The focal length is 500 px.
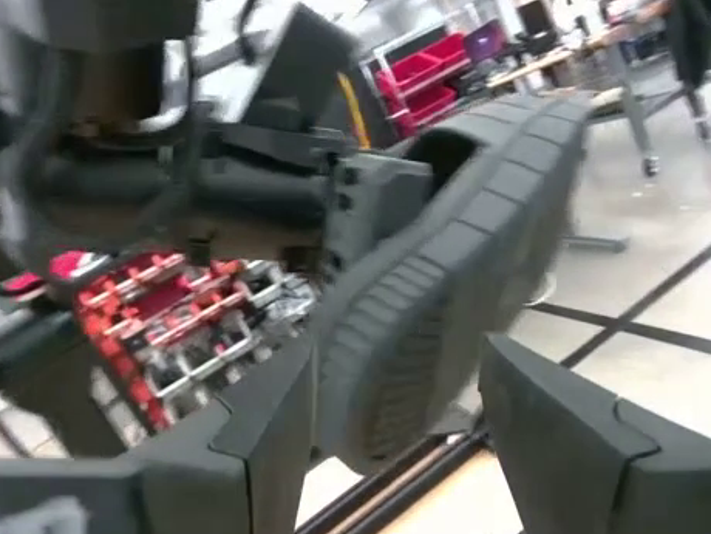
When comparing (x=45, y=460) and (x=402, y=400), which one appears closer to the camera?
(x=45, y=460)

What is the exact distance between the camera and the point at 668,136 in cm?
393.1

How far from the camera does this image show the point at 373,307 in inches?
5.62

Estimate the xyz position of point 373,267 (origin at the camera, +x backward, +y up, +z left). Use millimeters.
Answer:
(-152, 0, -5)

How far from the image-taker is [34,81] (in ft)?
0.510

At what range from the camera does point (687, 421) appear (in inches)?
60.82

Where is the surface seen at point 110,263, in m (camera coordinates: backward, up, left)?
(-1.974, 0.012, 0.979)

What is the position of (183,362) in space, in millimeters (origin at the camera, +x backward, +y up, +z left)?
(-2107, -407, 733)

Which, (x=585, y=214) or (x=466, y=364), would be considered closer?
(x=466, y=364)

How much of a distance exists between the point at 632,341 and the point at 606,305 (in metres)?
0.342

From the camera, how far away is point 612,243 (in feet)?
9.123

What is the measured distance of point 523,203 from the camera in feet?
0.506

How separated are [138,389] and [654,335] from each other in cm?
216.9

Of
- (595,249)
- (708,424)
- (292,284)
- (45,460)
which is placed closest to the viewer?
(45,460)

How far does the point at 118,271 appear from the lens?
202.0 centimetres

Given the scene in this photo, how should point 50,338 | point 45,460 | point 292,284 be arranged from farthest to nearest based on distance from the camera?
point 292,284, point 50,338, point 45,460

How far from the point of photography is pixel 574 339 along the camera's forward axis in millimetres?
2207

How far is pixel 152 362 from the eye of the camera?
2.123 m

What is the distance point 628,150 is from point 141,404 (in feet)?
13.206

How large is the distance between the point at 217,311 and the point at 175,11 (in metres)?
2.026

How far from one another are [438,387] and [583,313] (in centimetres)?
245.0

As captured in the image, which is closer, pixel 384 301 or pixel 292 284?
pixel 384 301

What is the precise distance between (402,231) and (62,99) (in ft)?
0.384
